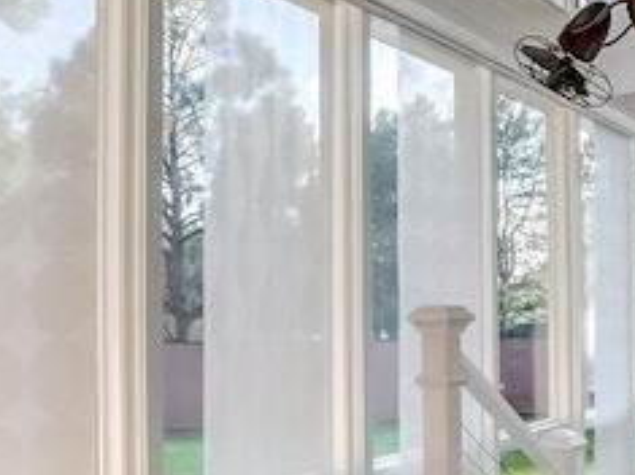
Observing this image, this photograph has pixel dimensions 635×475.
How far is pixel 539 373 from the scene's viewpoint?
3994 millimetres

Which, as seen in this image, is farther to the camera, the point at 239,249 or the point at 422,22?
the point at 422,22

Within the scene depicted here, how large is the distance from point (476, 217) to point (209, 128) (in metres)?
1.44

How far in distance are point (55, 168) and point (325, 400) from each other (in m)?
1.17

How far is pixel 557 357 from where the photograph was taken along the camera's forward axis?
4.14m

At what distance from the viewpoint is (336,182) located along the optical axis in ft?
9.68

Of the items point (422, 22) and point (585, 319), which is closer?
point (422, 22)

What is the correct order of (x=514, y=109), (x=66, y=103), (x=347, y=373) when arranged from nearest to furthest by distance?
(x=66, y=103)
(x=347, y=373)
(x=514, y=109)

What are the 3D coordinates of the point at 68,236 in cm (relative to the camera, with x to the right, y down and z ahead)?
(-59, 1, 214)

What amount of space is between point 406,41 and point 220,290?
4.53ft

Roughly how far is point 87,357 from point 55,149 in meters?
0.51

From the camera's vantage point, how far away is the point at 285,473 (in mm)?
2621

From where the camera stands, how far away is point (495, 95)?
384 centimetres

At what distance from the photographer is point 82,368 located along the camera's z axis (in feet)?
7.02

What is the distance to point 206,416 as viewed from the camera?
95.8 inches

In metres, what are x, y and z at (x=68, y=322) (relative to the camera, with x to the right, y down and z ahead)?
(-0.59, 0.21, 2.13)

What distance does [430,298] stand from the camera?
3.24 m

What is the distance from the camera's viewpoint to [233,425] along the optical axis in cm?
249

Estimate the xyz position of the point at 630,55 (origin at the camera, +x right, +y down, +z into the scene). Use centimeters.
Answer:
(145, -84, 388)

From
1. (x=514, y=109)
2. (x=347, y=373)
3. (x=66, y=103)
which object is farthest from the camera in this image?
(x=514, y=109)

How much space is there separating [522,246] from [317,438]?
5.40 ft

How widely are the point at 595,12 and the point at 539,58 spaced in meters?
0.27
